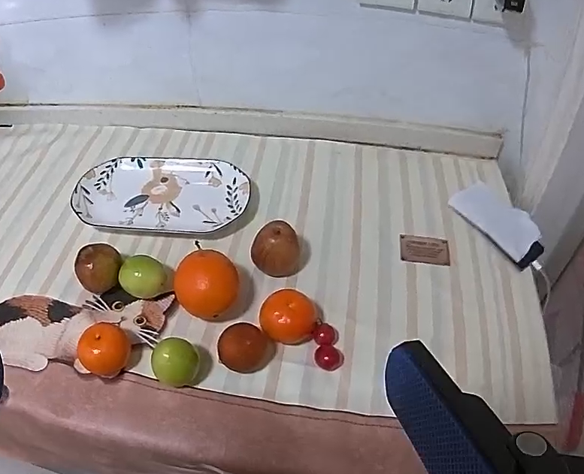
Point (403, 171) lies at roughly 76.0 centimetres from the camera.
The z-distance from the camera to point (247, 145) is 79.2 centimetres.
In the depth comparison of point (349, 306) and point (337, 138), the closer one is point (349, 306).
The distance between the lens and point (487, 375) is 52.1 centimetres.
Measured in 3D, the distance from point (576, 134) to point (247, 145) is 54.7 centimetres.
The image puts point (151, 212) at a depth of 66.5 centimetres.
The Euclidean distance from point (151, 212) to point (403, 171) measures 41.4 centimetres.
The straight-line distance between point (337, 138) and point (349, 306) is 34.1 centimetres.
